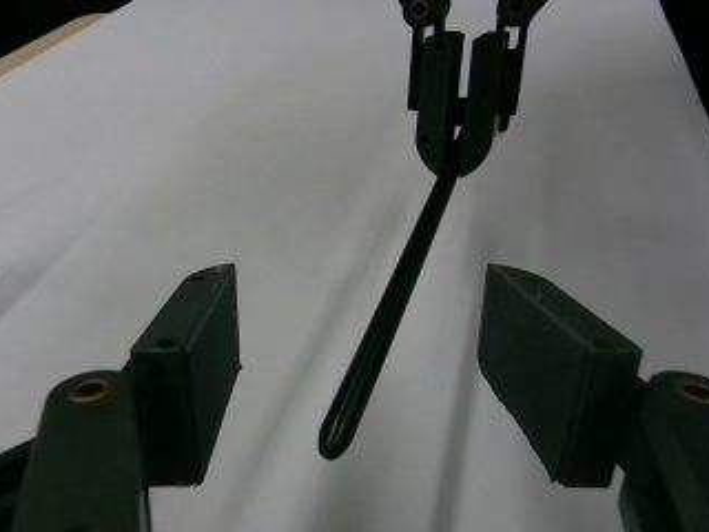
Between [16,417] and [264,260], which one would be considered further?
[264,260]

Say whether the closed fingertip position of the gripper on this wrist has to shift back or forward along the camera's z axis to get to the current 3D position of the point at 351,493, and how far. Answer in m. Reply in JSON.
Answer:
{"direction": "forward", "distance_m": 0.025}

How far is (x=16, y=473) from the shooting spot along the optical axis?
0.059m

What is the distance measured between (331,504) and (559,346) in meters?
0.090

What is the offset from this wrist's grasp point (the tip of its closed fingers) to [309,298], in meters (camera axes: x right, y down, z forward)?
(-0.020, 0.006, 0.080)

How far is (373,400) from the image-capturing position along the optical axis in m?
0.161

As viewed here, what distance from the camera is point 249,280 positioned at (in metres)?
0.202

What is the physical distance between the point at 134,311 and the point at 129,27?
1.238 feet

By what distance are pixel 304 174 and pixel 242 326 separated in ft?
0.345

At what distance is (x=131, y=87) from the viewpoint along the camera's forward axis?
347 millimetres

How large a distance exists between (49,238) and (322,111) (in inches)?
6.88

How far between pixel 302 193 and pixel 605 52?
26.2 centimetres

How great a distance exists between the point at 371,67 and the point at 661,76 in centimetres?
19.1

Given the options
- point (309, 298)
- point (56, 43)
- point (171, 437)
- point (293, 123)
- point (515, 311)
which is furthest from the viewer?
point (56, 43)

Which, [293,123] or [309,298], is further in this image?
[293,123]

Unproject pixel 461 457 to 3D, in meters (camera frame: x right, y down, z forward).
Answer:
(0.032, 0.058, 0.147)

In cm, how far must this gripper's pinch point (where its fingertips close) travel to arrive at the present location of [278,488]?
6.8

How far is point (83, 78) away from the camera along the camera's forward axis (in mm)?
363

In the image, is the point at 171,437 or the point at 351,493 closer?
the point at 171,437

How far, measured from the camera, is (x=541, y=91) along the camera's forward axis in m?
0.315

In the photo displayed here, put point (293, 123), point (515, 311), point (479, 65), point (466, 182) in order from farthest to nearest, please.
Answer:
point (293, 123) → point (466, 182) → point (479, 65) → point (515, 311)

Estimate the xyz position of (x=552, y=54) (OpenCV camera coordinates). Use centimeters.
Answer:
(14.3, -15.3, 35.7)

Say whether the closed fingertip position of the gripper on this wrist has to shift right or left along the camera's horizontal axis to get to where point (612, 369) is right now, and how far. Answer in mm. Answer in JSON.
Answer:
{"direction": "right", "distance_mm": 35}

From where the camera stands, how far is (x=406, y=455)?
14.8cm

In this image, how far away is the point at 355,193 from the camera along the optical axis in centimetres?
24.3

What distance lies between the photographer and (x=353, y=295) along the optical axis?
195mm

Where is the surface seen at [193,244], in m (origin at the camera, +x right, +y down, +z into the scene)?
(-0.075, -0.010, 0.219)
